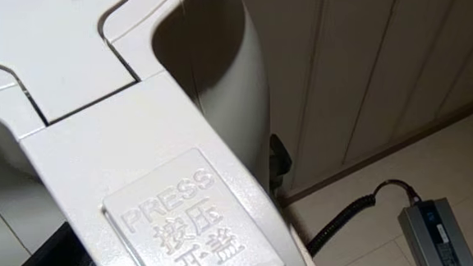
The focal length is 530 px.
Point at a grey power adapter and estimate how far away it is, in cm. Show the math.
Pixel: (433, 237)
Edges: (417, 265), (466, 244)
Size in pixels = sqrt((466 - 417)**2 + (265 - 244)**2) = 53 px
Physical size ~ 11.0 cm
Depth = focal length * physical size / size in pixels = 530 * 11.0 / 53 = 110.0 cm
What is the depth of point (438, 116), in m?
1.22
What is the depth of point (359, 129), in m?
1.05
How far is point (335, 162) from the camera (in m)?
1.12
